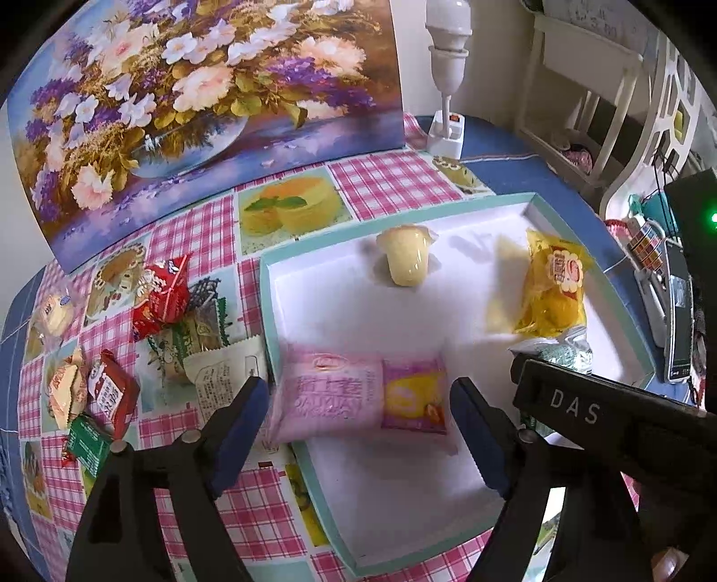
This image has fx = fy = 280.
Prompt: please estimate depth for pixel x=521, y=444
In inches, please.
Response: About 2.6 in.

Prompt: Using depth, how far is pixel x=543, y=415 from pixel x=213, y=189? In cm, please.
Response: About 38.7 cm.

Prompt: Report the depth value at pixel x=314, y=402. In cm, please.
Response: About 14.2 cm.

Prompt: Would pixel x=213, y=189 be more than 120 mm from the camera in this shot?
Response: Yes.

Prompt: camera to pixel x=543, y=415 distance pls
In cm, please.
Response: About 7.5 cm.

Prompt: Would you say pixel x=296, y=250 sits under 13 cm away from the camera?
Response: No.

